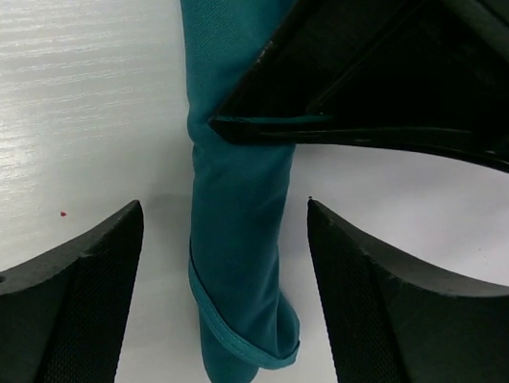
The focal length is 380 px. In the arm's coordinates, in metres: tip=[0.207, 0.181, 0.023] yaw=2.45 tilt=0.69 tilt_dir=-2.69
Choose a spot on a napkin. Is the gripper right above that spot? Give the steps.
Napkin: at (239, 210)
Spot straight below the gripper: (222, 205)
Error right in the picture ≈ 0.005 m
Error up in the picture ≈ -0.002 m
Picture right, in the arm's axes = (cos(yaw), sin(yaw)) = (cos(2.45), sin(2.45)) = (-0.770, 0.638)
Picture up, in the arm's axes = (-sin(yaw), cos(yaw)) = (-0.638, -0.770)
Move = error right * picture right + error up * picture up = 0.005 * (-0.770, 0.638) + (-0.002) * (-0.638, -0.770) = (-0.003, 0.005) m
New position = tip + move = (0.207, 0.181) + (-0.003, 0.005) = (0.204, 0.186) m
Length of the move = sqrt((-0.003)^2 + 0.005^2) = 0.006 m
Lined up (within 0.02 m)? 0.006 < 0.02, so yes
